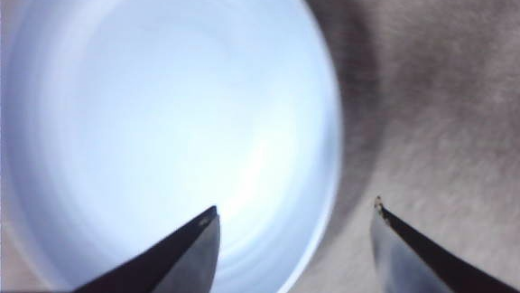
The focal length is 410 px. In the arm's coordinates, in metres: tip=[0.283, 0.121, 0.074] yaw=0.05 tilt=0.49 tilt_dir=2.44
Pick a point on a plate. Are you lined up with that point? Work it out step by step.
Plate: pixel (54, 103)
Going straight down, the gripper lands at: (349, 198)
Offset right in the picture: about -0.167 m
Offset up in the picture: about 0.041 m
Picture right, in the arm's axes = (cos(yaw), sin(yaw)) = (cos(0.05), sin(0.05)) = (0.999, 0.050)
Picture up, in the arm's axes = (-sin(yaw), cos(yaw)) = (-0.050, 0.999)
Move = offset right * picture right + offset up * picture up = -0.167 * (0.999, 0.050) + 0.041 * (-0.050, 0.999) = (-0.169, 0.033) m
Goal = tip + move = (0.283, 0.121) + (-0.169, 0.033) = (0.114, 0.154) m
Distance to move = sqrt((-0.169)^2 + 0.033^2) = 0.172 m
Lined up (within 0.02 m)? 0.172 >= 0.02, so no
